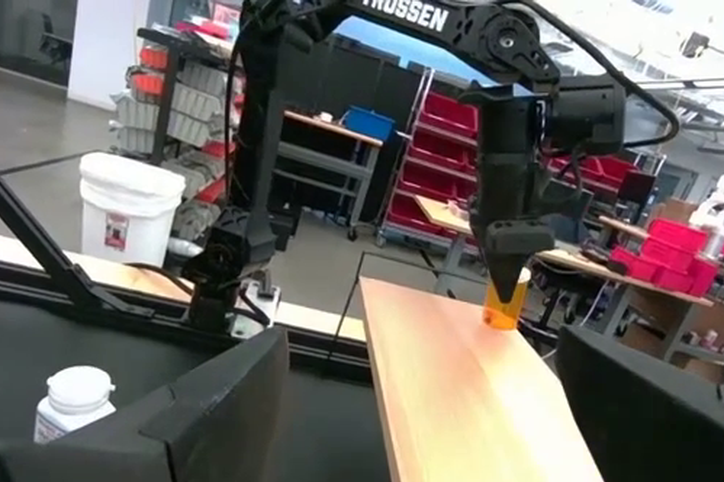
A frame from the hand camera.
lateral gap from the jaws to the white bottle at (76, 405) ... 23 cm to the left
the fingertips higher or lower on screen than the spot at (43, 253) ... Lower
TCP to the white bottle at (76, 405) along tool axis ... 19 cm
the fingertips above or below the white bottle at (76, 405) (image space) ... Above
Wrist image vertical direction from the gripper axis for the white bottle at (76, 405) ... Down
